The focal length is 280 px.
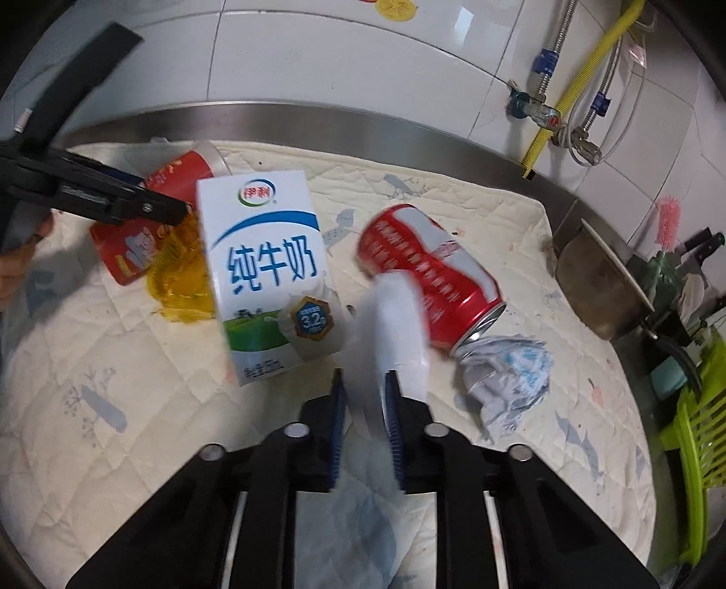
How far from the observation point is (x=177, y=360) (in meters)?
0.145

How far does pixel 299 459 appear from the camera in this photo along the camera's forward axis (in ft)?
0.226

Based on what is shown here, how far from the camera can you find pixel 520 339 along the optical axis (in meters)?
0.156

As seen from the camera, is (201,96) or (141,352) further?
(201,96)

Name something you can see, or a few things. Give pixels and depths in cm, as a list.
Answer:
- white lid (386, 345): 11.0 cm

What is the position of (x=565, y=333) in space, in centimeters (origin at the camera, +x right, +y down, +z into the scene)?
(24.3, 3.0, 26.9)

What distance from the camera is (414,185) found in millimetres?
316

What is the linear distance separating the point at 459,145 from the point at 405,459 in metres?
0.355

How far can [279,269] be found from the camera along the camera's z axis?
13.4cm

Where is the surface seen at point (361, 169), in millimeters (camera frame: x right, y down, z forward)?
(0, -157, 289)

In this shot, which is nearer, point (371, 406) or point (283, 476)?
point (283, 476)

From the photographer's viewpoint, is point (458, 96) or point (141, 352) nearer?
point (141, 352)

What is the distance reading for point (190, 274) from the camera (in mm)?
152

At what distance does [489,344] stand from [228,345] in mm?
143

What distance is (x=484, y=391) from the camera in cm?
14.6

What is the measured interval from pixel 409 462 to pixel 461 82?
14.98 inches

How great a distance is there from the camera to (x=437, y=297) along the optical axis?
17.1cm

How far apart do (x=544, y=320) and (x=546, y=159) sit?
30.1cm
